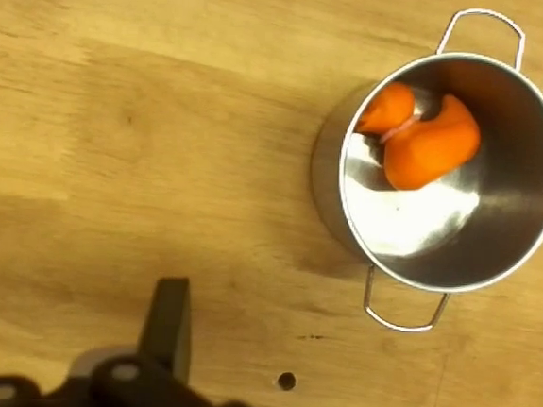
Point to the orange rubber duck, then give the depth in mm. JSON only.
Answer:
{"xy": [430, 152], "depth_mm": 324}

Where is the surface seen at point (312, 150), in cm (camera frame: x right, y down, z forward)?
(2.0, -2.6, 33.9)

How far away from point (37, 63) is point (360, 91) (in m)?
0.147

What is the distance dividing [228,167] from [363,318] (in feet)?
0.335

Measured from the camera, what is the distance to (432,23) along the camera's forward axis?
1.129 feet

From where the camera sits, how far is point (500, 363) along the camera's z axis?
36.3cm

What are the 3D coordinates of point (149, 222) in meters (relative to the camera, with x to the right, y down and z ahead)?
(-0.058, 0.009, 0.328)

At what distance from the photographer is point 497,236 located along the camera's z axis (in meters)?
0.317

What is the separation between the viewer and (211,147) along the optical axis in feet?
1.085

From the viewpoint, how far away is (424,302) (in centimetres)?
35.3

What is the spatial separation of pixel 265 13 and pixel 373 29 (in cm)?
5.3

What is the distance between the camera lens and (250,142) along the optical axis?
33.4 centimetres

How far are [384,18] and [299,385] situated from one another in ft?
0.608

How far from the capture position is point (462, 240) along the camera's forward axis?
341mm

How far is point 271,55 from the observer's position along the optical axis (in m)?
0.332

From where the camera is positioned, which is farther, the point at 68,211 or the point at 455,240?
the point at 455,240

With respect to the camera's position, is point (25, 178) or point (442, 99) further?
point (442, 99)
